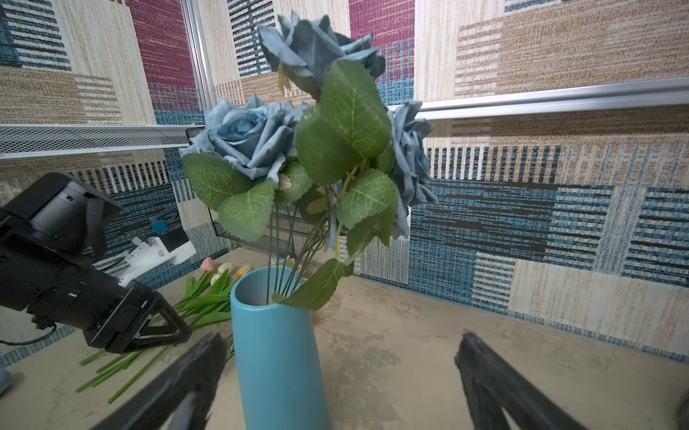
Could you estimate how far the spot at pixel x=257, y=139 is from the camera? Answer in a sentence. The scene depth at the spot at pixel x=257, y=139 is 16.1 cm.
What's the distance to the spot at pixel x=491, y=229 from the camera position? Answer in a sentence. From the viewpoint of this photo, the spot at pixel x=491, y=229 is 49.3 cm away.
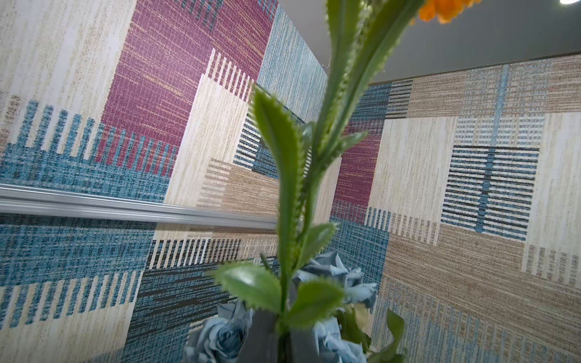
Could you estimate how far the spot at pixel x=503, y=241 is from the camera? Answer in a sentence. The scene depth at the spot at pixel x=503, y=241 is 49.8 cm.
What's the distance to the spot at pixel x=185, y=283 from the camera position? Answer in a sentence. From the viewpoint of this photo, the spot at pixel x=185, y=283 is 49.9 cm away.
